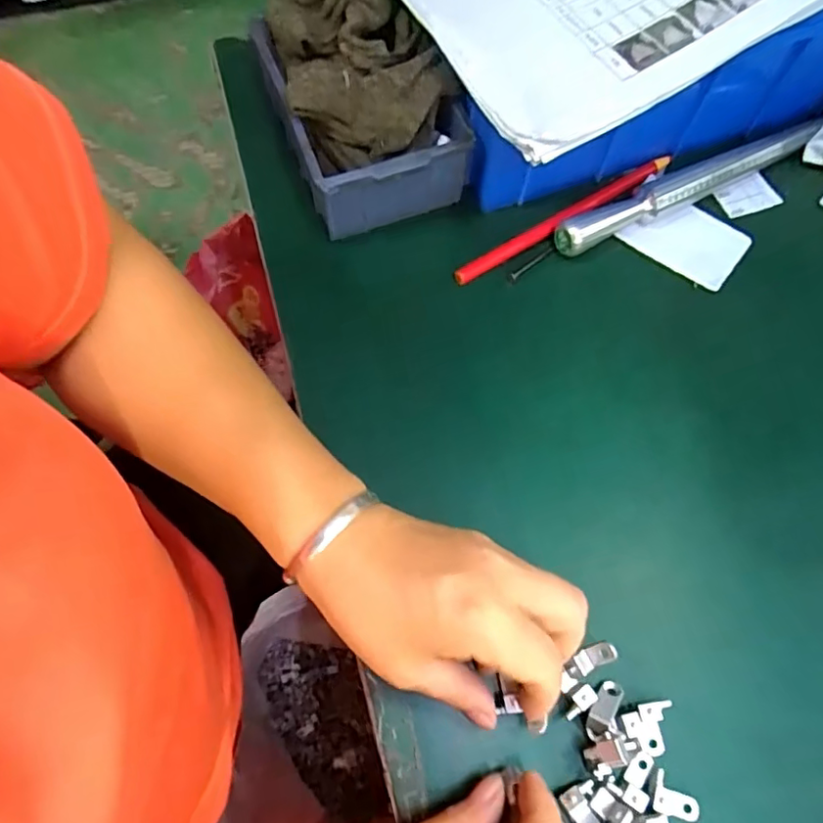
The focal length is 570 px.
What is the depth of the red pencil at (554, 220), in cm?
35.7
